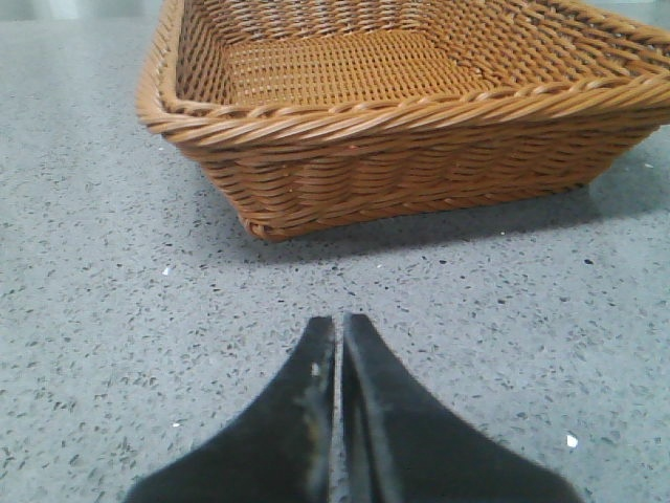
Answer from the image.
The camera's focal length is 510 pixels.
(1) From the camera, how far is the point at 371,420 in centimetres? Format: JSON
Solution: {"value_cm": 7.0}
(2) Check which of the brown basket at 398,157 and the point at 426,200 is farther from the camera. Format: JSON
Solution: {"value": "point at 426,200"}
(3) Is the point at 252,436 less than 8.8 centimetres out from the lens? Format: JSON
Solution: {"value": true}
